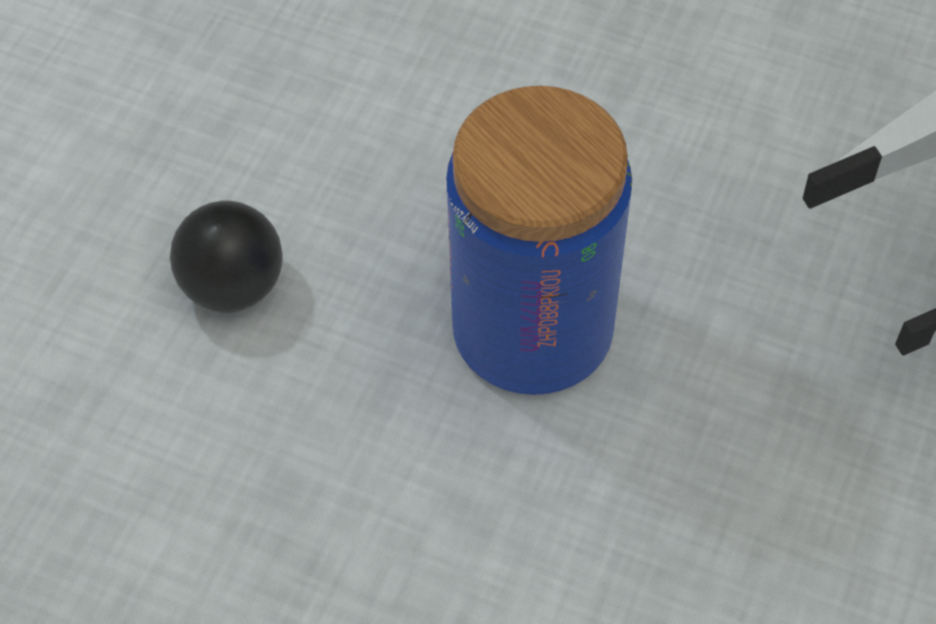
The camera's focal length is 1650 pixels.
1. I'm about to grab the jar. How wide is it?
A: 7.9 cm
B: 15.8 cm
A: 7.9 cm
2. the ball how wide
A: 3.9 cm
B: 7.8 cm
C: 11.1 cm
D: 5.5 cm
D: 5.5 cm
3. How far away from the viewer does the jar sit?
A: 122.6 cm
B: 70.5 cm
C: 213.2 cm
B: 70.5 cm
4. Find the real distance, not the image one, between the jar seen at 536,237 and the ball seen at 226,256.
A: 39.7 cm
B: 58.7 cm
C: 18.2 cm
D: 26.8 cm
C: 18.2 cm
